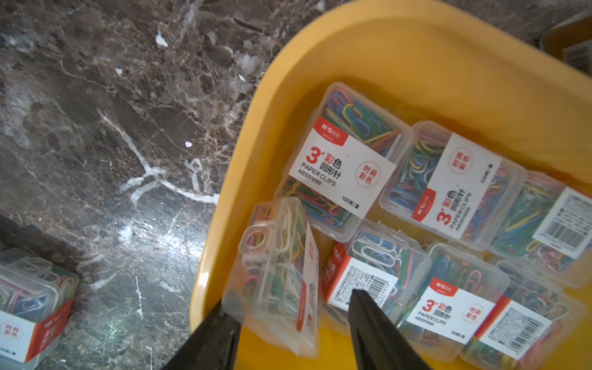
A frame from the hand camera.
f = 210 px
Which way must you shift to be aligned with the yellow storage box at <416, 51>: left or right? Right.
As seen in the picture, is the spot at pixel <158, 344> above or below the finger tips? Below.
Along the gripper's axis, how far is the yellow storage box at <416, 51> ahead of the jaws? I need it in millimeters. 26 mm.
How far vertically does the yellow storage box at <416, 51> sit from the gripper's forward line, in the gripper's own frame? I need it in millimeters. 94 mm up.
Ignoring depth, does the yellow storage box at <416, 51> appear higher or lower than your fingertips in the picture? Higher.
